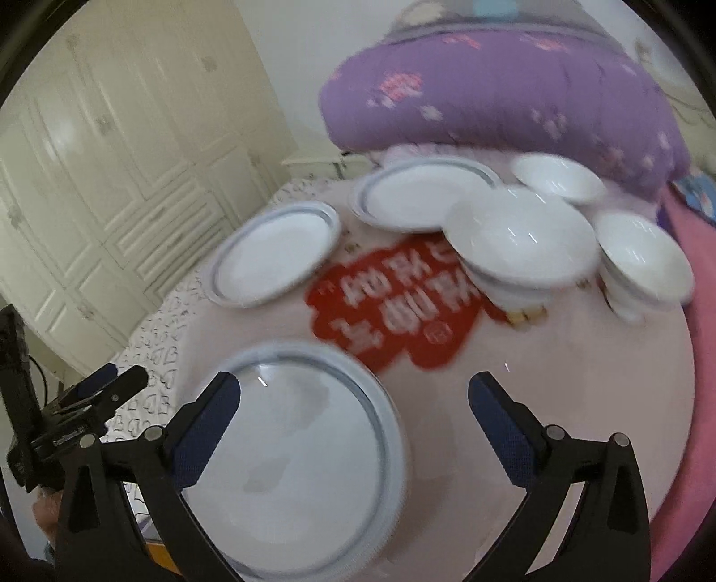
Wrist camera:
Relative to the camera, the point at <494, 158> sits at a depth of 0.56 metres.
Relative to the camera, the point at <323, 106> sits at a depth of 0.67 metres.
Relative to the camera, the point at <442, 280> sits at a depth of 0.25 metres.
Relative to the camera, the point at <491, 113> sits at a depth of 0.41 metres.
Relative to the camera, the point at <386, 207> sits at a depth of 0.36 metres.
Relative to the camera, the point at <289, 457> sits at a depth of 0.17 metres.
